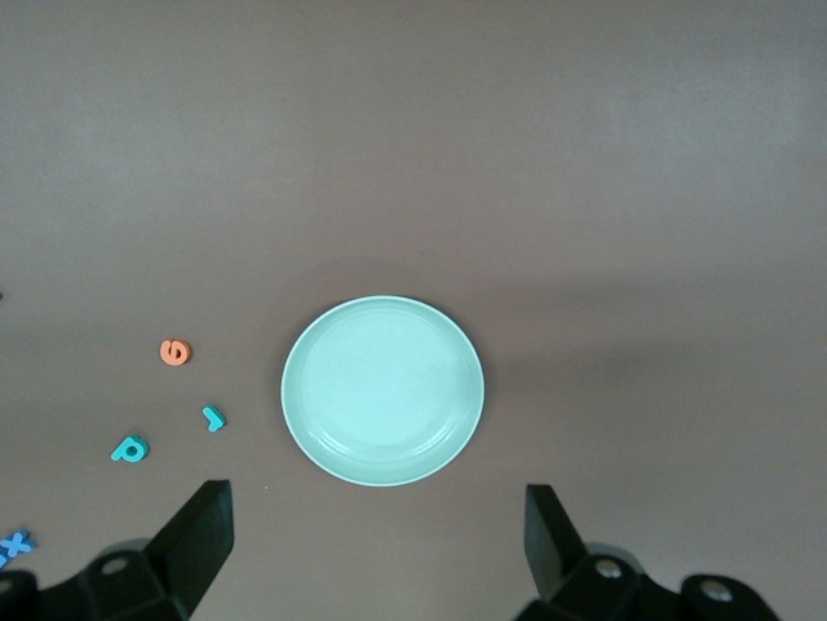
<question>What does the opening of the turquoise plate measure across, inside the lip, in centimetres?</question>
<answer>18.7</answer>
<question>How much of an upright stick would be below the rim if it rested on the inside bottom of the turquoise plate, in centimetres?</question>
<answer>2.1</answer>
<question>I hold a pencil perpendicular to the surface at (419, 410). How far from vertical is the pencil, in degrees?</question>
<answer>1</answer>
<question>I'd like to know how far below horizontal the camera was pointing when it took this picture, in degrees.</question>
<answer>77</answer>
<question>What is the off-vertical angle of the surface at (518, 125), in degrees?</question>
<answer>90</answer>
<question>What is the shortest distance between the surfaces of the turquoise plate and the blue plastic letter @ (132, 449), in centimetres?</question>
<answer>15.0</answer>
